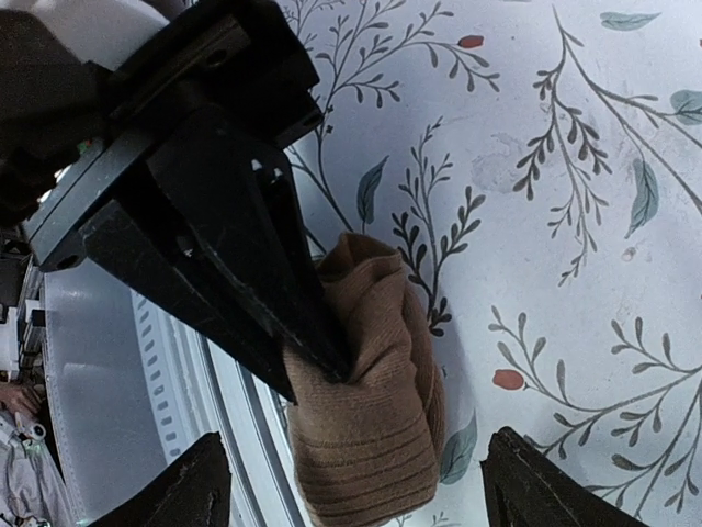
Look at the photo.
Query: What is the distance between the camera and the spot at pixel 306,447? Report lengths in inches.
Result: about 3.9 inches
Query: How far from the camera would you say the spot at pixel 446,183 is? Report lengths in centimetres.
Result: about 13.3 centimetres
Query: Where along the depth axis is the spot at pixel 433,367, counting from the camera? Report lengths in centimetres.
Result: about 12.1 centimetres
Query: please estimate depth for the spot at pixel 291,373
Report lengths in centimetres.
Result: about 10.1 centimetres
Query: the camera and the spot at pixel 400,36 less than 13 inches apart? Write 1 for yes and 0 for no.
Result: 1
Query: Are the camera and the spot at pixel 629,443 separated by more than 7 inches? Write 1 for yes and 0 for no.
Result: 0
